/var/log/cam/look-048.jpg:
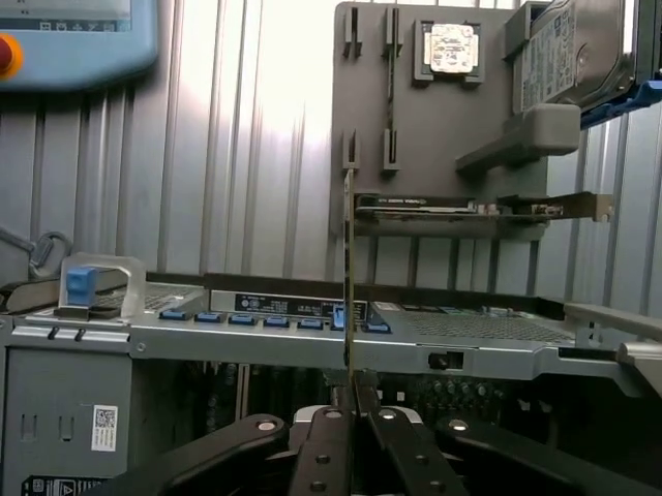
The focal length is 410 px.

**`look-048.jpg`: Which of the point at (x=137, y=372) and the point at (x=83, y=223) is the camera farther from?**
the point at (x=83, y=223)

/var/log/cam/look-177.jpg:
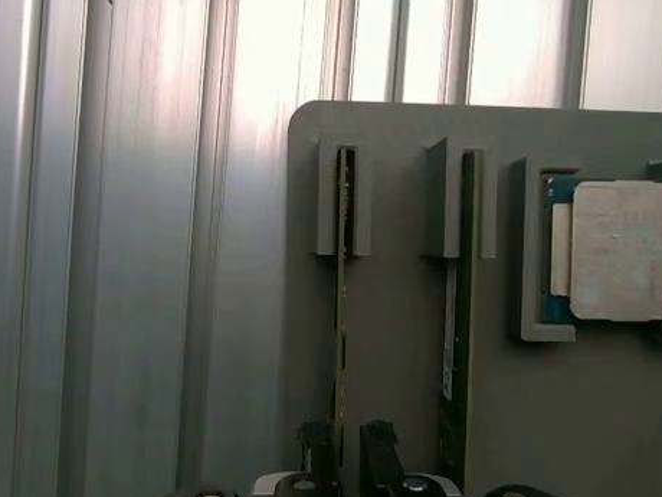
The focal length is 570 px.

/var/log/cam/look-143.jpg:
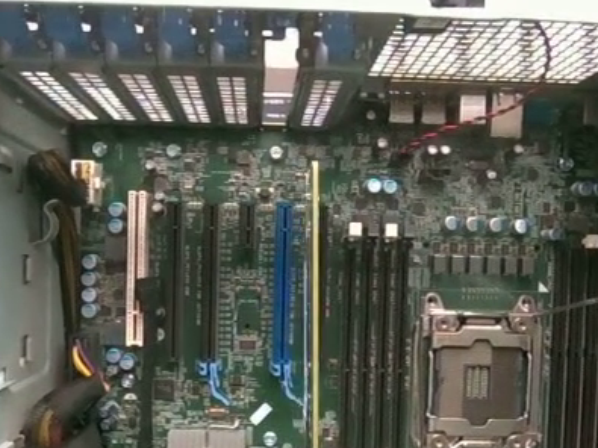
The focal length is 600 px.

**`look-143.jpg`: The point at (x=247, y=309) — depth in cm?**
about 34 centimetres

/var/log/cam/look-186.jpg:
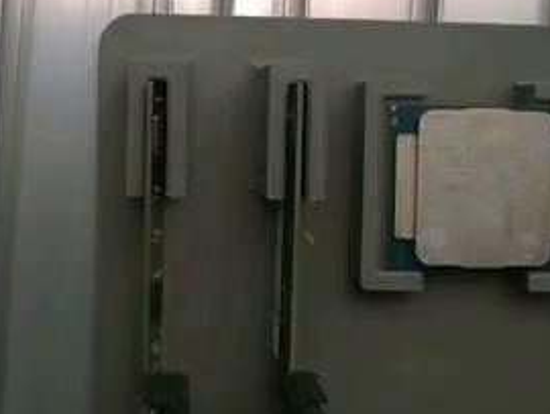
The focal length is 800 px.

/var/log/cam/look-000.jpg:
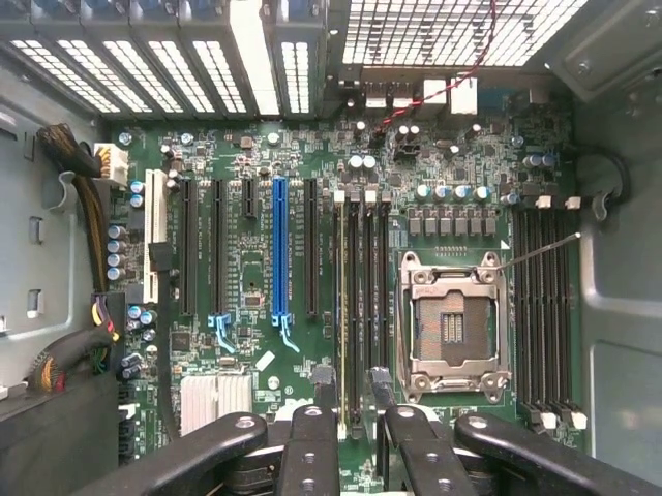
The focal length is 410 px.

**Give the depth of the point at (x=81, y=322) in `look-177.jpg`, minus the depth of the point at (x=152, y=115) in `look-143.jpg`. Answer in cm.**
-13 centimetres

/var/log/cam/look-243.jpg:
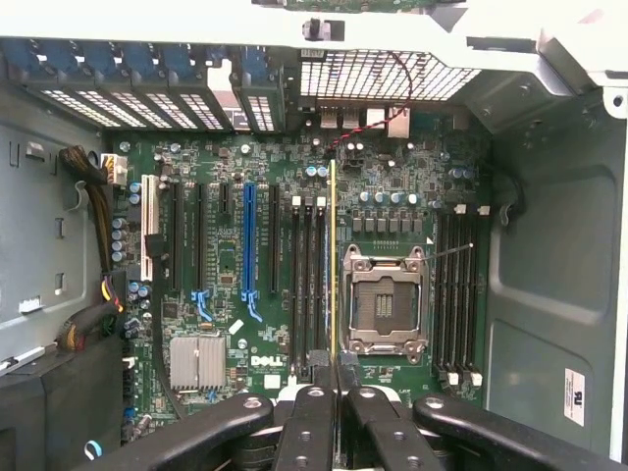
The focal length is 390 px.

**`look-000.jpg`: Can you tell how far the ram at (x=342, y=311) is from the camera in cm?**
about 27 centimetres

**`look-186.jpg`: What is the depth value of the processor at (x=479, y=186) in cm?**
about 23 centimetres

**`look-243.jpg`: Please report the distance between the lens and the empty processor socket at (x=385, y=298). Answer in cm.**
about 33 centimetres

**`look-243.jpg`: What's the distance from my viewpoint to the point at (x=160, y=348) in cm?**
about 32 centimetres

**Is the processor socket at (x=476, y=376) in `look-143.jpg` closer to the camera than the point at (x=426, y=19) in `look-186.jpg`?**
no

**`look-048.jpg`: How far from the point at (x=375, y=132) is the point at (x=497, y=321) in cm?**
about 20 centimetres

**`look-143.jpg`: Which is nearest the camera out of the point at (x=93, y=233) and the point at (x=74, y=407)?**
the point at (x=74, y=407)

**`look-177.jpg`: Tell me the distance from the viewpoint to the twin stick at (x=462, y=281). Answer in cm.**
about 17 centimetres

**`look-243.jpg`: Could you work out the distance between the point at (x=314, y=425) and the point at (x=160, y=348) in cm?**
about 27 centimetres

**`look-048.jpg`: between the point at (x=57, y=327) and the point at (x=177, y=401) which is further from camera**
the point at (x=177, y=401)

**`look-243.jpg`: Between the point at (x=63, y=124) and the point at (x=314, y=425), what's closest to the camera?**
the point at (x=314, y=425)

